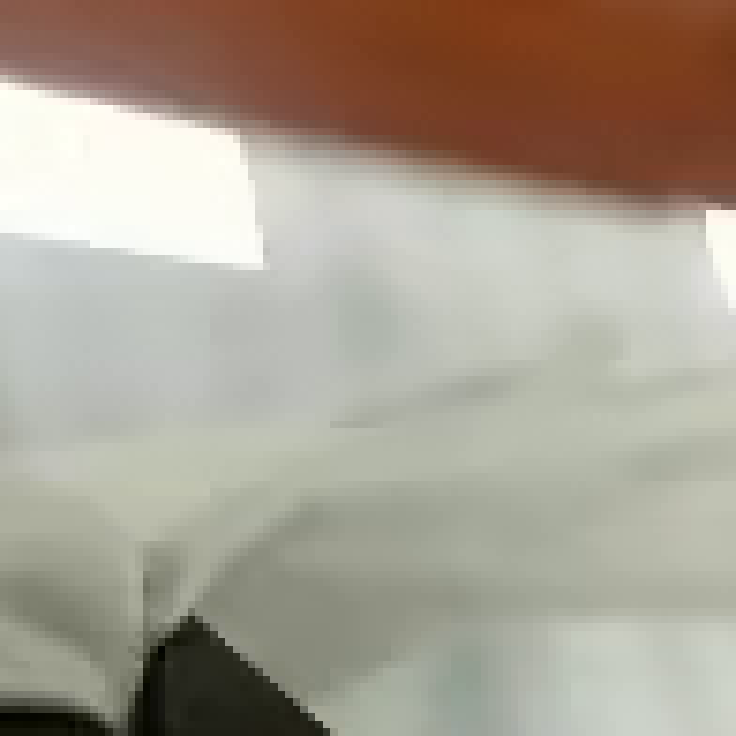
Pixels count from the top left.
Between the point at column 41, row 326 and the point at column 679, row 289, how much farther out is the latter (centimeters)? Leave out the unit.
31.4
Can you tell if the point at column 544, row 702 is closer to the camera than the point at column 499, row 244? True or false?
true
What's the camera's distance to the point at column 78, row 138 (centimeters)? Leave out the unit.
77.2
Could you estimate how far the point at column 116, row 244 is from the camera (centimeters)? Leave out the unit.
75.8
